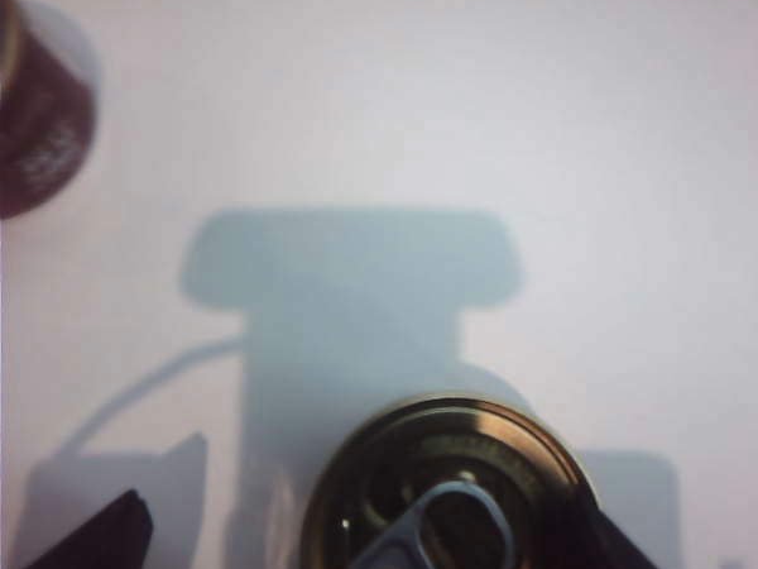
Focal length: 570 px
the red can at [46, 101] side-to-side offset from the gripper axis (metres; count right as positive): -0.07
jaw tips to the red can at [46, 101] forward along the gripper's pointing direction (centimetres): 6
